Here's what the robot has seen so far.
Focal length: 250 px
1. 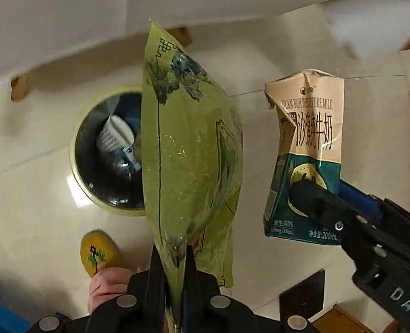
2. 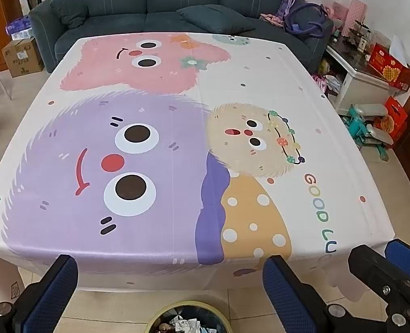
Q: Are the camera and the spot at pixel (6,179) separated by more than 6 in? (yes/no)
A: yes
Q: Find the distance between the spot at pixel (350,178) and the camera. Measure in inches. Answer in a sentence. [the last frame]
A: The camera sees the spot at pixel (350,178) at a depth of 14.8 in.
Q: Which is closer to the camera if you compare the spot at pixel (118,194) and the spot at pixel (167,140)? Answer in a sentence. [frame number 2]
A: Between the spot at pixel (118,194) and the spot at pixel (167,140), the one more in the foreground is the spot at pixel (118,194).
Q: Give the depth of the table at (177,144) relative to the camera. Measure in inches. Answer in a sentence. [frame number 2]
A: The camera is separated from the table at (177,144) by 14.5 in.
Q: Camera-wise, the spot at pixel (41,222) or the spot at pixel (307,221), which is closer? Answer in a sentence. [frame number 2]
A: Between the spot at pixel (41,222) and the spot at pixel (307,221), the lens is nearest to the spot at pixel (41,222).
